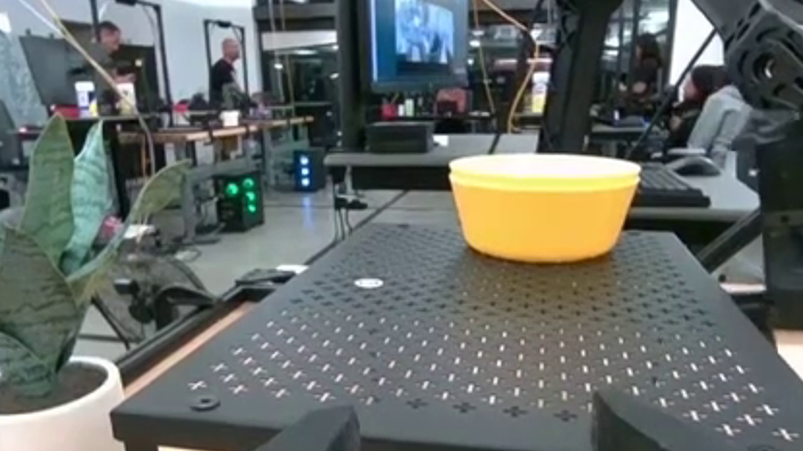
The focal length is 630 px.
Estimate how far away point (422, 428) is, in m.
0.192
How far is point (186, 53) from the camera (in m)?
4.513
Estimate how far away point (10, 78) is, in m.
3.274
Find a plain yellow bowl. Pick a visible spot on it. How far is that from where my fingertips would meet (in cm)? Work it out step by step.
Where the fingertips would meet: at (469, 413), depth ≈ 11.0 cm
Plain yellow bowl: at (542, 202), depth ≈ 36.4 cm
Forward = object depth - fingertip depth = 36.4 - 11.0 = 25.4 cm
Right of the fingertips ≈ 6.6 cm
Down from the fingertips ≈ -7.8 cm
Straight-line distance = √(forward² + right² + down²) = √(25.4² + 6.6² + (-7.8)²) = 27.4 cm
